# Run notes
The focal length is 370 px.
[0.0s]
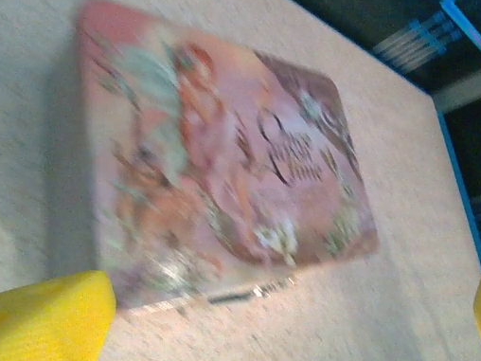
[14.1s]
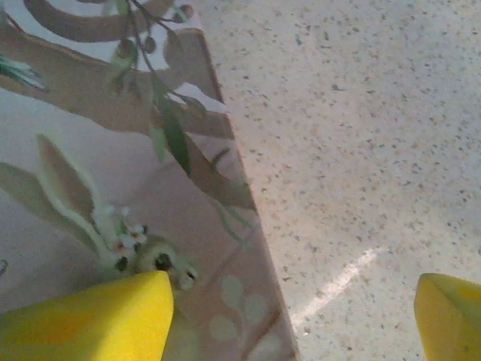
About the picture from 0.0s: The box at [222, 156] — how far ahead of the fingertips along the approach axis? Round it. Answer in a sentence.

Moving straight along its axis, the tool tip reaches the level of the box at [222, 156] after 14 cm.

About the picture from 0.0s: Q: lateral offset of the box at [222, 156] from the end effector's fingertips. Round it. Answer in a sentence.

Lining my fingers up with the box at [222, 156] takes a sideways move of 5 cm left.

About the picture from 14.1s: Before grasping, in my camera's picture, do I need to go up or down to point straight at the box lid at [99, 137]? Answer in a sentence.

Pointing the TCP at the box lid at [99, 137] means moving it in the image up.

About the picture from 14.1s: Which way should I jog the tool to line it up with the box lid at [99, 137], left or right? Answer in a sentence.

The lateral correction needed for the box lid at [99, 137] is to the left.

